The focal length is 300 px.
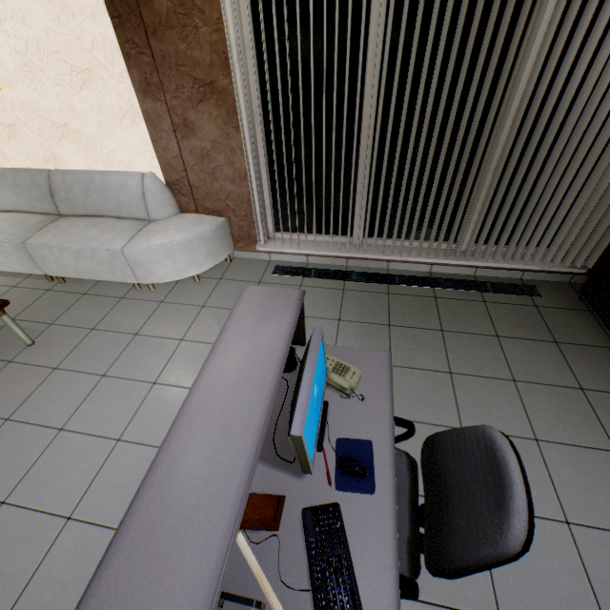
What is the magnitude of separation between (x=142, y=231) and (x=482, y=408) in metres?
3.74

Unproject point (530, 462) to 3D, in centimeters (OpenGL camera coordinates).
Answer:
(153, -107, -207)

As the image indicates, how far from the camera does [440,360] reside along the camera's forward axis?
271cm

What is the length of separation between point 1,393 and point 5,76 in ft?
10.3

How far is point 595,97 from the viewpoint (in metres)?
2.32

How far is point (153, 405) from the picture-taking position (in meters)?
2.48

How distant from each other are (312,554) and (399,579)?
329 millimetres

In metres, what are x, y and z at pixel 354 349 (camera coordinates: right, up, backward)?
(0.30, -0.27, -1.85)

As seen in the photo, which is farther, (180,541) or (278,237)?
(278,237)

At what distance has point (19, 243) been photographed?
339cm

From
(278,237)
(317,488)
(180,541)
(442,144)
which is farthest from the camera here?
(278,237)

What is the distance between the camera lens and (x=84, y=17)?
2.65 metres

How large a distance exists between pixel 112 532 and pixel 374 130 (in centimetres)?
378

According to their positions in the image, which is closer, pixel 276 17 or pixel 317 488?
pixel 317 488

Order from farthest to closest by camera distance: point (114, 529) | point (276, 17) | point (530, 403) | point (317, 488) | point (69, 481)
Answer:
point (276, 17) > point (530, 403) > point (69, 481) > point (114, 529) > point (317, 488)

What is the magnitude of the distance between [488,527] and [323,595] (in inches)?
23.5

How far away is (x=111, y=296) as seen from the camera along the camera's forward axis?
3.55m

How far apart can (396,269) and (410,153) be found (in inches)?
53.7

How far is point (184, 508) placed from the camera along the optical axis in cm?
89

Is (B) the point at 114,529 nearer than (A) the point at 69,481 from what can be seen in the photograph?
Yes

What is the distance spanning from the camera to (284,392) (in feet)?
5.42

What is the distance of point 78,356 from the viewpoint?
2.89 meters

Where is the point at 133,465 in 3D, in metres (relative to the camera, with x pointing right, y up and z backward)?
(-1.20, -1.13, -2.14)
